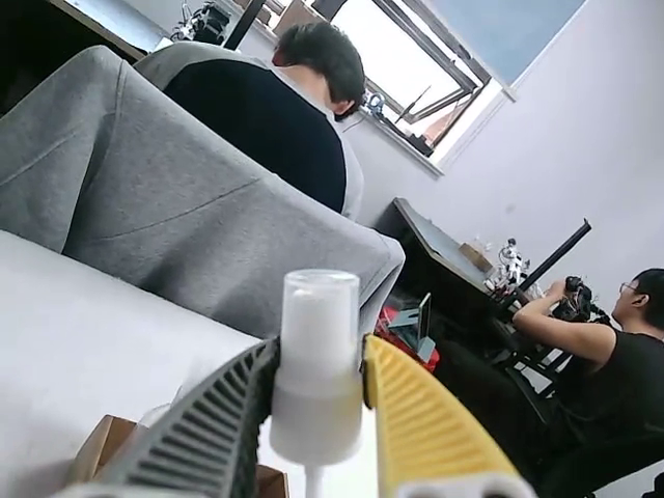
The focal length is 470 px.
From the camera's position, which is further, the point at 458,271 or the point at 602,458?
the point at 458,271

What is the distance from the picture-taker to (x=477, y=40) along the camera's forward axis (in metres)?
2.077

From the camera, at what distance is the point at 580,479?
135.4 centimetres

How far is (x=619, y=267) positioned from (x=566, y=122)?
91.7 centimetres

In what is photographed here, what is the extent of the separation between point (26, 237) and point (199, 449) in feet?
1.604

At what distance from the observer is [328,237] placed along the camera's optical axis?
22.37 inches

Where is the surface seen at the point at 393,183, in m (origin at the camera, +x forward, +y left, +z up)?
(2.411, -0.309, 0.345)

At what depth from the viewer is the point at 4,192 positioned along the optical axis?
44.9 centimetres

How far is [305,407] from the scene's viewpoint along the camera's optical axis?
0.115m

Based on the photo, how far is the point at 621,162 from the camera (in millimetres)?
2438

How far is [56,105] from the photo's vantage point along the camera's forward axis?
1.410ft

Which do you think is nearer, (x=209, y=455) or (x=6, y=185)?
(x=209, y=455)

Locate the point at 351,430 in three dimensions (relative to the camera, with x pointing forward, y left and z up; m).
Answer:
(0.119, -0.004, -0.045)

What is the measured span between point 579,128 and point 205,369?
2414mm

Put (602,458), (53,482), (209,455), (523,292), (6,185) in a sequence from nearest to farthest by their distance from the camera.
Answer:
(209,455)
(53,482)
(6,185)
(602,458)
(523,292)

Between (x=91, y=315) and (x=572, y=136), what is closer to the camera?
(x=91, y=315)

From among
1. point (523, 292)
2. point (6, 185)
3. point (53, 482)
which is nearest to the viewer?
point (53, 482)

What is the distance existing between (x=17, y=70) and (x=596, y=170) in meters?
2.526

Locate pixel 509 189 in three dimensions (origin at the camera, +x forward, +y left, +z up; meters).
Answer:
(2.464, -0.925, 0.318)

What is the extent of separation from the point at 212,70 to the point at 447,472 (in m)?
0.689

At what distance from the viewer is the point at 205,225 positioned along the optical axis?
1.667 feet

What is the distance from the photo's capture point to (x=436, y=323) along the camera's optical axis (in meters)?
1.723

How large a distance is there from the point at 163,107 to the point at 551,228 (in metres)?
2.489
